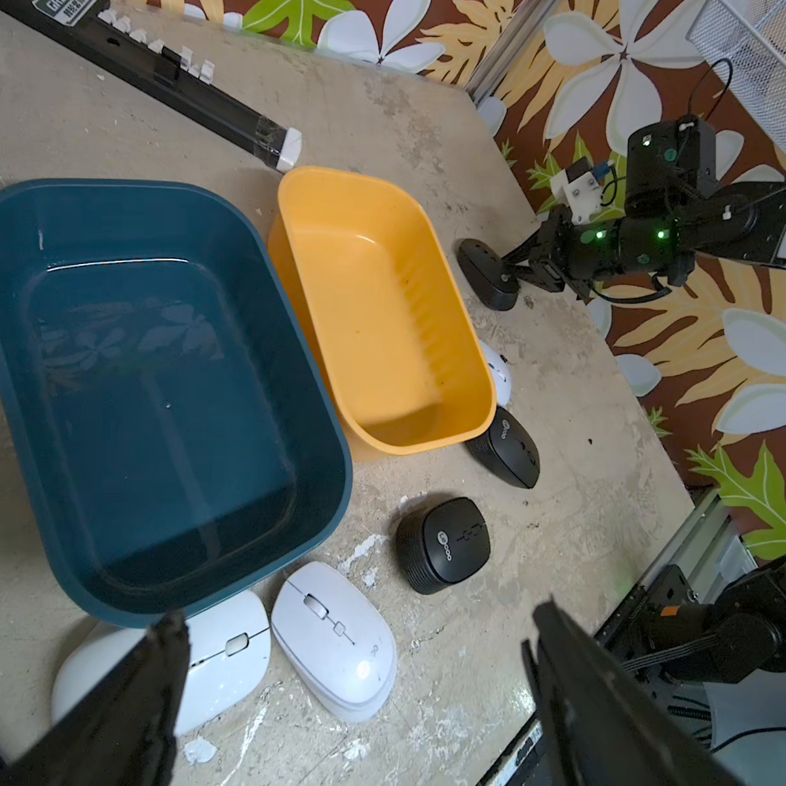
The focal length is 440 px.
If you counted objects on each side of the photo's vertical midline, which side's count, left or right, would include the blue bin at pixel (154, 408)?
left

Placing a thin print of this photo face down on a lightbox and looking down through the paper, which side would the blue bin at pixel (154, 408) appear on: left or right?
right

